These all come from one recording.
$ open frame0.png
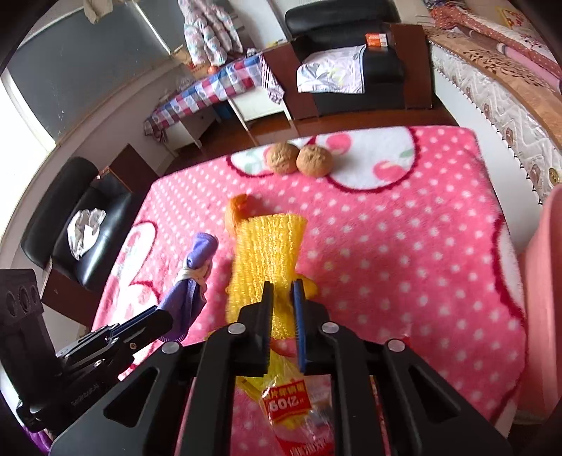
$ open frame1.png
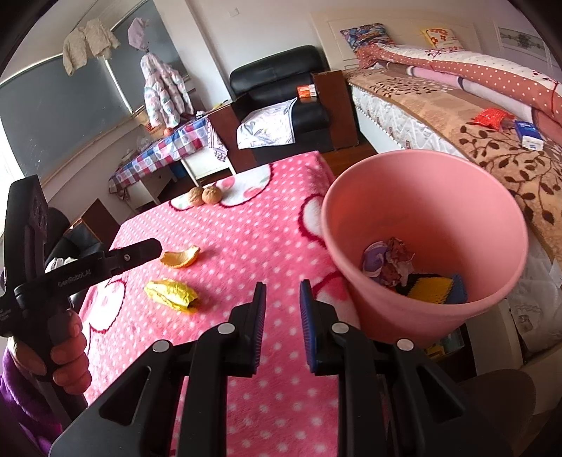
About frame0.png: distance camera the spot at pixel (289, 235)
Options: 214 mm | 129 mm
129 mm
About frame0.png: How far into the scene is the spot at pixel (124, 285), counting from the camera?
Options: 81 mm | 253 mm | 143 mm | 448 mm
253 mm
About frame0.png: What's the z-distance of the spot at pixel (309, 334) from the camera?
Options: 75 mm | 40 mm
75 mm
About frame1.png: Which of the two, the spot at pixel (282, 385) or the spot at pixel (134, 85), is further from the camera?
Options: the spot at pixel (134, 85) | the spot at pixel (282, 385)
the spot at pixel (134, 85)
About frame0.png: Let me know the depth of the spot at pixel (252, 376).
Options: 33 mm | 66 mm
66 mm
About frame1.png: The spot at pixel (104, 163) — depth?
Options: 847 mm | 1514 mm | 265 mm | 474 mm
1514 mm
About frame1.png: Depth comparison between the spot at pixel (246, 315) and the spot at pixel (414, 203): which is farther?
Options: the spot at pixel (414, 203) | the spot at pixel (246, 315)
the spot at pixel (414, 203)
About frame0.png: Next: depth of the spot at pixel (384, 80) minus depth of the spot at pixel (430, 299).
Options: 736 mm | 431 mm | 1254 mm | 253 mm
736 mm
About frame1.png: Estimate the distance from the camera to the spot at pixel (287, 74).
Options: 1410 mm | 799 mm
1410 mm
